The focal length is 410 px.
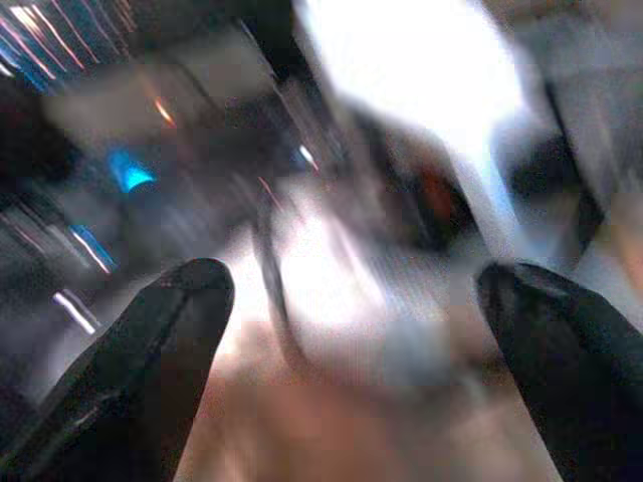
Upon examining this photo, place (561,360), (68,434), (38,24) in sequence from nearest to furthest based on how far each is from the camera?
(68,434) < (561,360) < (38,24)

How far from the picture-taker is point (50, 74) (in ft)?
1.208

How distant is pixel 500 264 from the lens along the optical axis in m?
0.096

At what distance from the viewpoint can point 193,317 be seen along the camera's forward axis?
0.255 feet

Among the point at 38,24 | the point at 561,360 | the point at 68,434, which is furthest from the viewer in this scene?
the point at 38,24

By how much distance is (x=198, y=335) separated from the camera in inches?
3.20

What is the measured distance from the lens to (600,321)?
6.8cm

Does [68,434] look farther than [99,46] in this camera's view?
No

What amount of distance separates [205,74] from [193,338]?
40.4cm

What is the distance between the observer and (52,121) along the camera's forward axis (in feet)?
1.254

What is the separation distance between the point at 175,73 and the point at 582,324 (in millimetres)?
432

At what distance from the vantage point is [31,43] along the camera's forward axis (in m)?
0.356

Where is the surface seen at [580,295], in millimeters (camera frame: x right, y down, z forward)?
(46, 10, 74)

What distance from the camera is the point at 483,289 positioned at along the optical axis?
0.327 ft

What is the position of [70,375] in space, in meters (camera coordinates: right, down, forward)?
(-0.038, 0.020, 0.062)

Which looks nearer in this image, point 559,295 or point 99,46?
point 559,295

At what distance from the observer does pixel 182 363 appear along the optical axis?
0.074 meters

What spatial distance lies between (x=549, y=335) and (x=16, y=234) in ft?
1.552

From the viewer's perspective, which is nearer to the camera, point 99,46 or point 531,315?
point 531,315

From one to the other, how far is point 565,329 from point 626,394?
0.014 metres

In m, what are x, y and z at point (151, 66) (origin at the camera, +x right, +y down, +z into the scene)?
(-0.170, -0.171, 0.398)

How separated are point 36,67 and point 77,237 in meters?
0.163

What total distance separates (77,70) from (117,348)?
407mm
